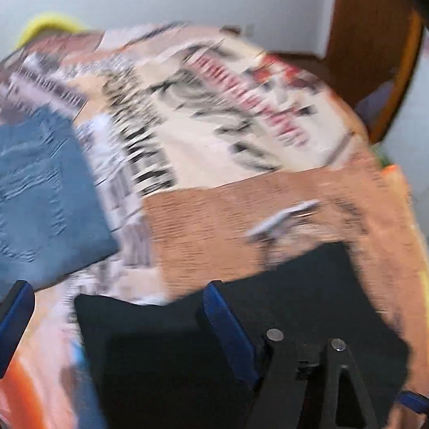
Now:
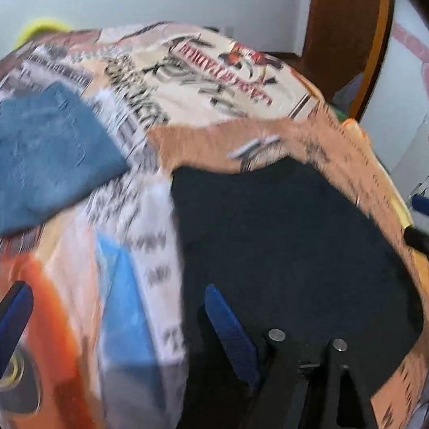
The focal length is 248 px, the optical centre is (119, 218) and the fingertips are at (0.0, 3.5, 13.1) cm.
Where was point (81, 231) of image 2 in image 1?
[55, 329]
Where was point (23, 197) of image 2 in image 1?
out of view
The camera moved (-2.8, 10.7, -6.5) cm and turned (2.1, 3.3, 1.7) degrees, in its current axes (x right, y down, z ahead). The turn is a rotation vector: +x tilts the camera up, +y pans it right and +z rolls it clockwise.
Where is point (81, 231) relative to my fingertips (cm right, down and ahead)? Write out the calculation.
Same point in image 1: (55, 329)
Lens distortion: too large to triangulate
Depth ≈ 28.4 cm
Right of the camera = (x - centre x) × depth / focal length = (81 - 119) × 28.4 / 248 = -4.4 cm
Down from the camera = (y - centre y) × depth / focal length = (231 - 218) × 28.4 / 248 = 1.5 cm
From the fingertips = (right, down, depth) - fingertips = (-4.4, 1.5, 28.4) - (0.0, 3.5, 13.1) = (-4.4, -2.0, 15.3) cm
Between the fingers? no
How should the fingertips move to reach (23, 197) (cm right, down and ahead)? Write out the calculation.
Same point in image 1: out of view, so can't triangulate
Depth ≈ 33.5 cm
Right of the camera ≈ -13.7 cm
Down from the camera ≈ -3.0 cm
From the fingertips = (right, down, depth) - fingertips = (-13.7, -3.0, 33.5) - (0.0, 3.5, 13.1) = (-13.7, -6.5, 20.4) cm
Between the fingers? no
